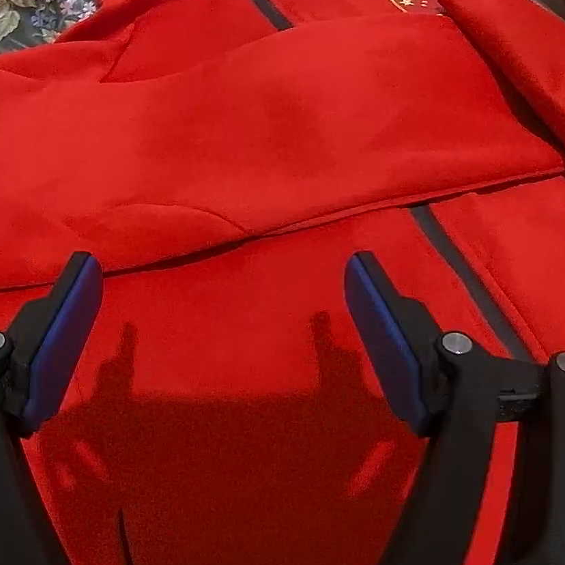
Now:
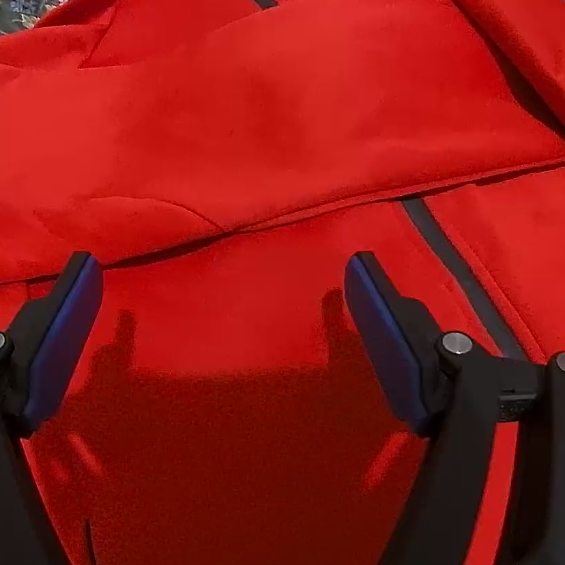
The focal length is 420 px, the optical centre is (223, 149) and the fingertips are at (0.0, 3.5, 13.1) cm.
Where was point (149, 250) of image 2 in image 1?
[177, 253]
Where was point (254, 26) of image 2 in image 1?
[270, 46]
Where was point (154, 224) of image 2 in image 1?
[182, 229]
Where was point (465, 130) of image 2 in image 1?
[467, 142]
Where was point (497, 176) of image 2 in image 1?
[496, 185]
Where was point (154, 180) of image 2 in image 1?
[179, 189]
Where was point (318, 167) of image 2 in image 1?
[333, 177]
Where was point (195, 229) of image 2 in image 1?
[223, 233]
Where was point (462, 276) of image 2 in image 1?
[467, 279]
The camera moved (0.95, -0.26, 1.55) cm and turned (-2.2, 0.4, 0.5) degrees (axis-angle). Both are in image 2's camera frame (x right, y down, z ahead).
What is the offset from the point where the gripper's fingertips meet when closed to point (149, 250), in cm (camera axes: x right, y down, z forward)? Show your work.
Same point in image 1: (177, 253)
Lens distortion: small
Without the rotation = (177, 253) rotated by (2.2, -0.4, -0.5) degrees = (175, 237)
Parallax in x = 175 - 149 = 26 px
Pixels from centre = 175 - 223 = -48 px
Depth = (focal length · move right - pixels from centre · move ahead) / parallax = (420 · 0.95 - (-48) · 1.55) / 26 = (399 - (-74.4)) / 26 = 473.4 / 26 = 18.2 cm
Right of the camera ≈ -3.3 cm
Down from the camera ≈ 4.5 cm
From the fingertips = (right, down, depth) - fingertips = (-3.3, 4.5, 18.2) - (0.0, 3.5, 13.1) = (-3.3, 1.0, 5.1) cm
Between the fingers? no
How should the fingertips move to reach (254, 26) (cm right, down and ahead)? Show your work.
Same point in image 1: (270, 46)
Lens distortion: small
Without the rotation = (270, 46) rotated by (2.2, -0.4, -0.5) degrees = (267, 28)
Parallax in x = 267 - 254 = 13 px
Pixels from centre = 267 - 223 = 44 px
Depth = (focal length · move right - pixels from centre · move ahead) / parallax = (420 · 0.95 - 44 · 1.55) / 13 = (399 - 68.2) / 13 = 330.8 / 13 = 25.4 cm
Right of the camera ≈ 1.9 cm
Down from the camera ≈ -7.8 cm
From the fingertips = (right, down, depth) - fingertips = (1.9, -7.8, 25.4) - (0.0, 3.5, 13.1) = (1.9, -11.3, 12.3) cm
Between the fingers? no
